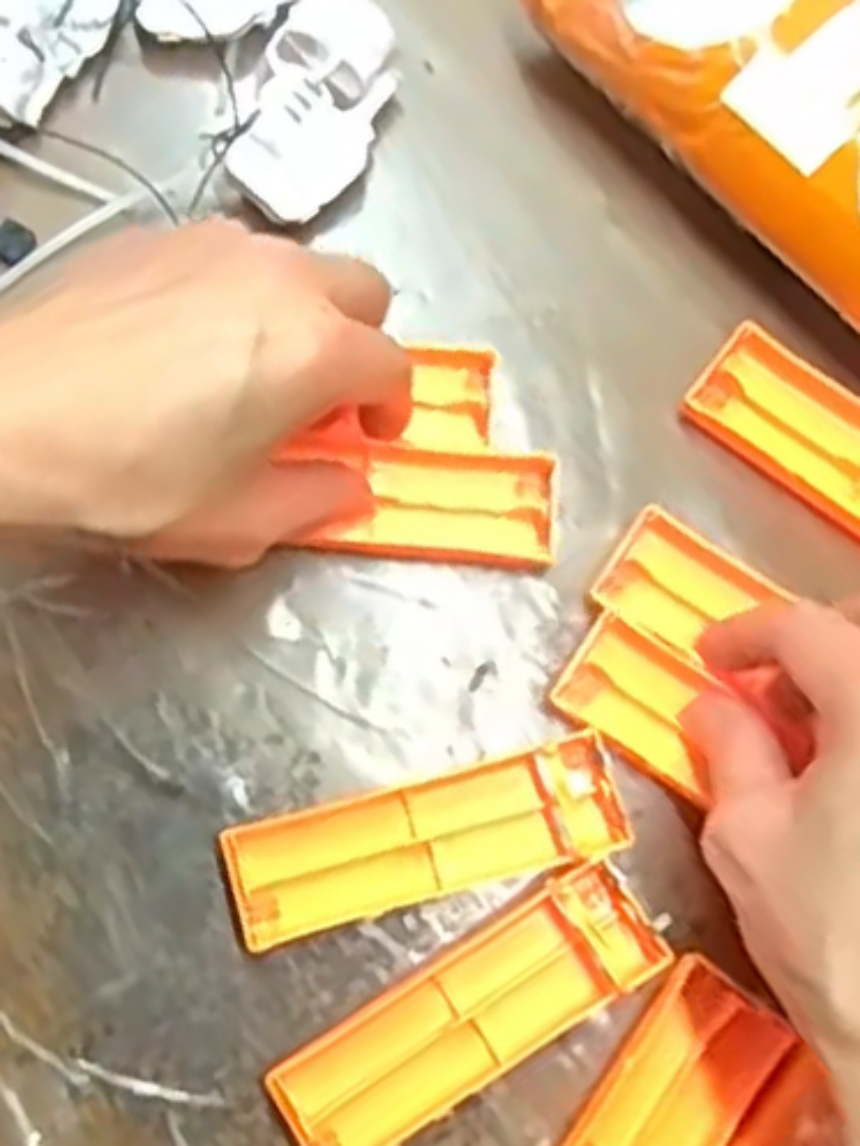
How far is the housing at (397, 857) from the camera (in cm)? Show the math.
Endpoints: (229, 894), (614, 788)
Actual size ≈ 11.3 cm
Size in the image = √((614 - 229)² + (894 - 788)²) = 399 px
Focal length ≈ 1390 px
Distance = focal length × actual size / size in the image = 1390 × 11.3 / 399 = 39.4 cm
